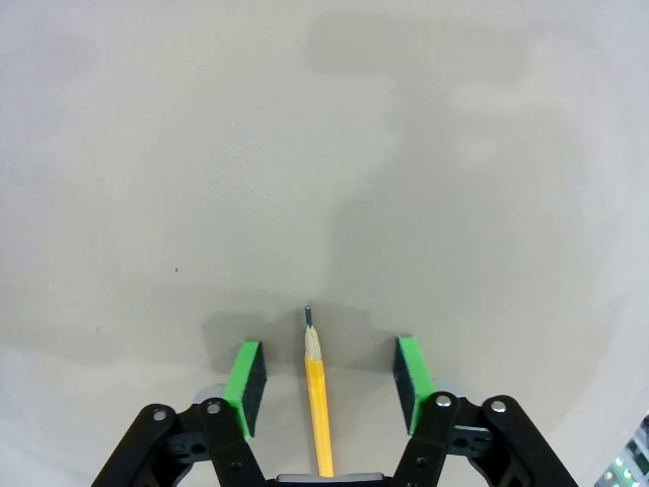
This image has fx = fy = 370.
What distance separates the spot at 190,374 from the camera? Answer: Maybe 16.2cm.
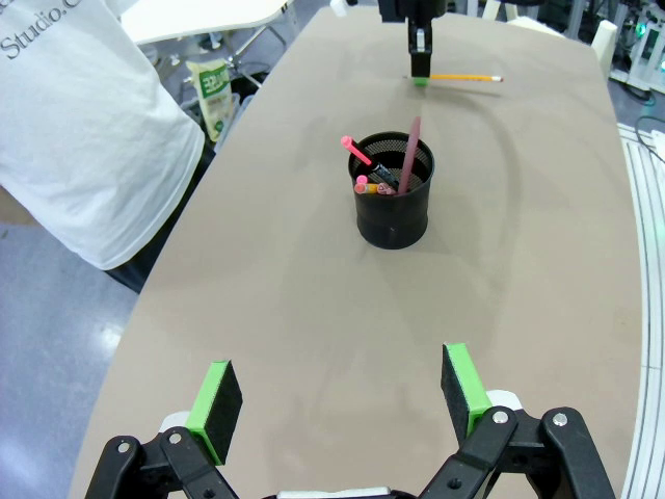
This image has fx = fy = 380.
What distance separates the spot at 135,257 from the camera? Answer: Maybe 61.8cm.
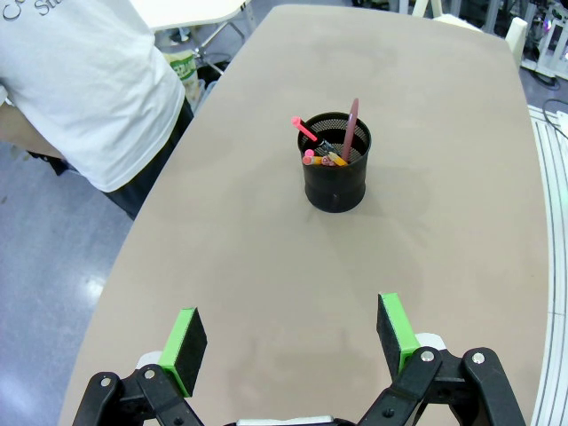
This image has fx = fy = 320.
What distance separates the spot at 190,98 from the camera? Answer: Maybe 166.4cm.
